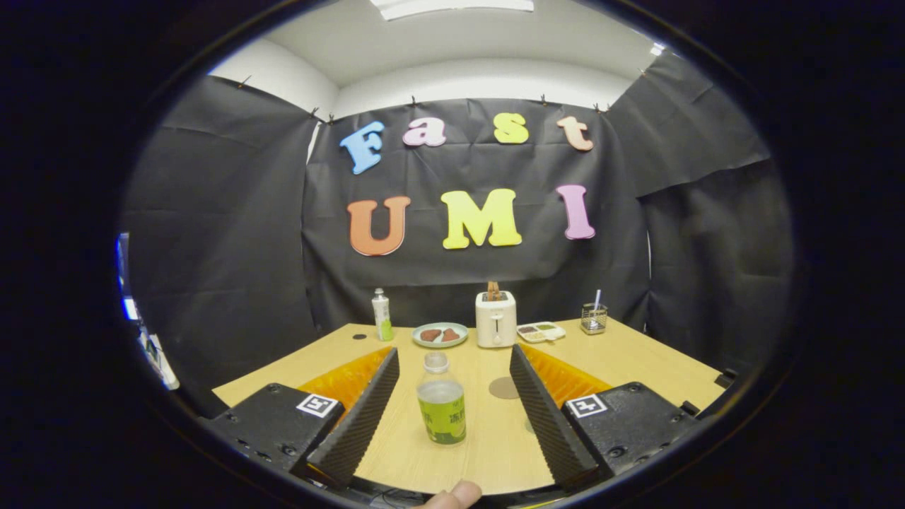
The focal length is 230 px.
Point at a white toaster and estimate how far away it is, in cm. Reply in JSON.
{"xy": [495, 319], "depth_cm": 64.9}
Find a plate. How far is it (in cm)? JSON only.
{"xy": [440, 334], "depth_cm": 76.9}
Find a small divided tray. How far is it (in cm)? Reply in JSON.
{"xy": [541, 331], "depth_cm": 71.1}
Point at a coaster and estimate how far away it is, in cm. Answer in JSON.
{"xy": [504, 387], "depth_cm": 40.8}
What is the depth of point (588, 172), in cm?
96.7
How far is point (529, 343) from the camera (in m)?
0.654
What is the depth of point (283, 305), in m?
0.767
